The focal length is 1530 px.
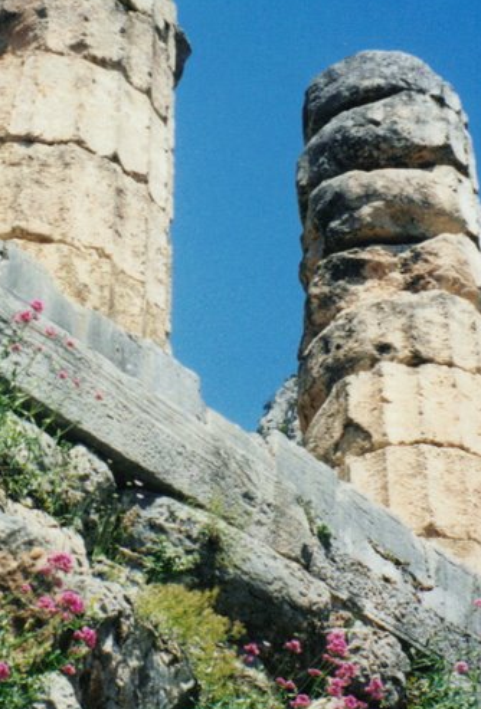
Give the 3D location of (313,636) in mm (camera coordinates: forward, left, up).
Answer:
(5798, -269, -1051)

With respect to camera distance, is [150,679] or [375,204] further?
[375,204]

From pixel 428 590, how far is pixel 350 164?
13.0 feet

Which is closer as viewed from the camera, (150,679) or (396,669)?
(150,679)

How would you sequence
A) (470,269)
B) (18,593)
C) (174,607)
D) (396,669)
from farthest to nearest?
(470,269)
(396,669)
(174,607)
(18,593)

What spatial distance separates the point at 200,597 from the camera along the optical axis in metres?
5.32

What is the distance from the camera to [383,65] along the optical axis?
1065cm

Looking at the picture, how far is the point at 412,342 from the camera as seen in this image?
8951mm

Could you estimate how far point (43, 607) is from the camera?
13.0ft

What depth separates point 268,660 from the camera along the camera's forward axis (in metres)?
5.57

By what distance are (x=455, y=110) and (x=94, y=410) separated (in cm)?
571

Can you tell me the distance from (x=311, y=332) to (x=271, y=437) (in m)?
3.14

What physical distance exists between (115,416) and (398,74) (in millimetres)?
5636

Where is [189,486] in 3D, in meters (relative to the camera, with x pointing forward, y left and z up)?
(5.71, 0.19, -0.49)

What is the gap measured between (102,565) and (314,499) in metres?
1.79

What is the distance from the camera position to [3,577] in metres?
4.02

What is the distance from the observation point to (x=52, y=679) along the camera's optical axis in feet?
12.7

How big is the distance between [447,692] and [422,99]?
5203 millimetres

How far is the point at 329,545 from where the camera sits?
6.43 meters

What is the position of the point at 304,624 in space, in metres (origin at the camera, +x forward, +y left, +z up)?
(5.76, -0.24, -1.00)

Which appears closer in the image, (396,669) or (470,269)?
(396,669)

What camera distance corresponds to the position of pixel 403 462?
843cm

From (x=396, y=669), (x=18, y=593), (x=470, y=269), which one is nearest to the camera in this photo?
(x=18, y=593)
